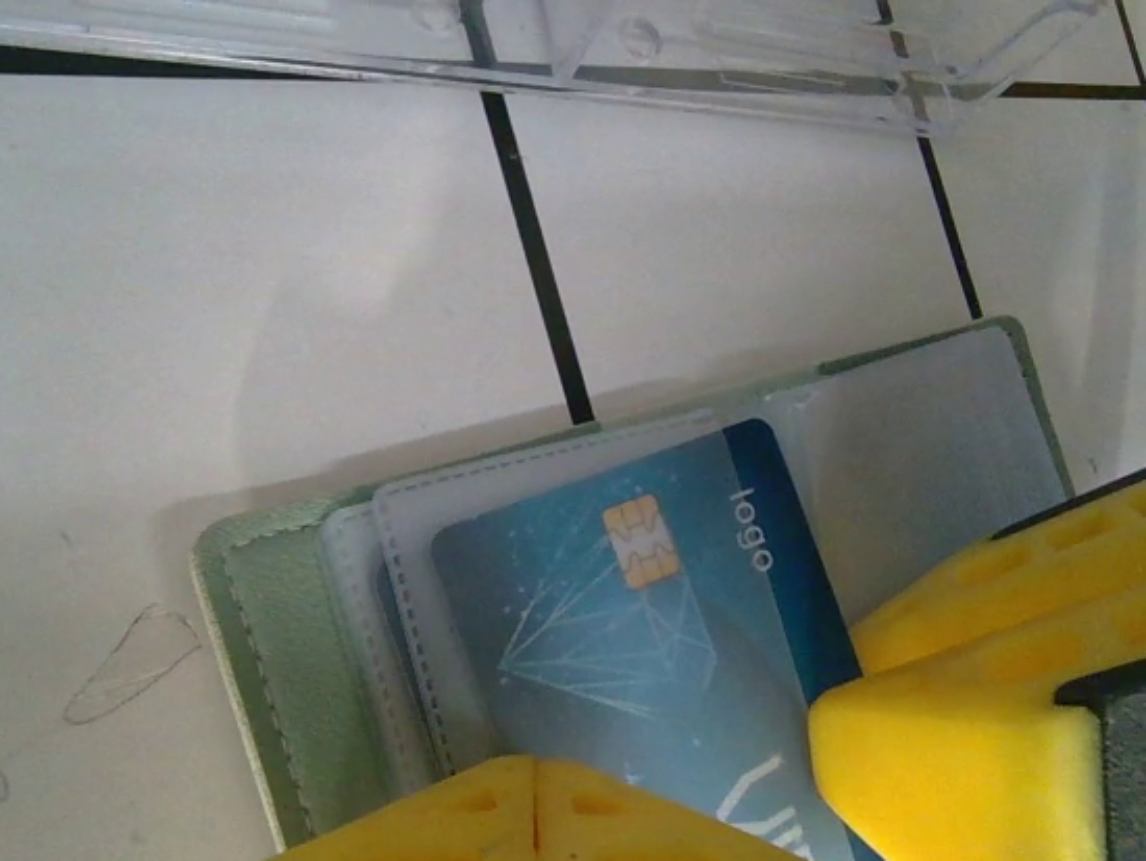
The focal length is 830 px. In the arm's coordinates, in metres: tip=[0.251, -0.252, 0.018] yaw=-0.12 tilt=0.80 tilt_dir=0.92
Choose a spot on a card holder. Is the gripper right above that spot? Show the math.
Card holder: at (280, 626)
Going straight down, the gripper lands at: (480, 792)
Offset right in the picture ≈ -0.027 m
Offset up in the picture ≈ 0.020 m
Picture right, in the arm's axes = (cos(yaw), sin(yaw)) = (cos(-0.12), sin(-0.12)) = (0.993, -0.120)
Picture up, in the arm's axes = (-sin(yaw), cos(yaw)) = (0.120, 0.993)
Move = offset right × picture right + offset up × picture up = -0.027 × (0.993, -0.120) + 0.020 × (0.120, 0.993) = (-0.024, 0.023) m
Goal = tip + move = (0.251, -0.252) + (-0.024, 0.023) = (0.227, -0.229) m
Length of the move = √((-0.024)² + 0.023²) = 0.033 m
Lined up (within 0.02 m)? 0.033 ≥ 0.02, so no
